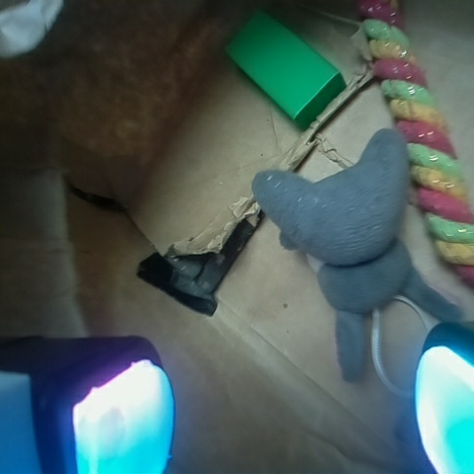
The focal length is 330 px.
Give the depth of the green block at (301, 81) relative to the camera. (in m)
~0.148m
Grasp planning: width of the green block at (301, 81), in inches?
~1.1in
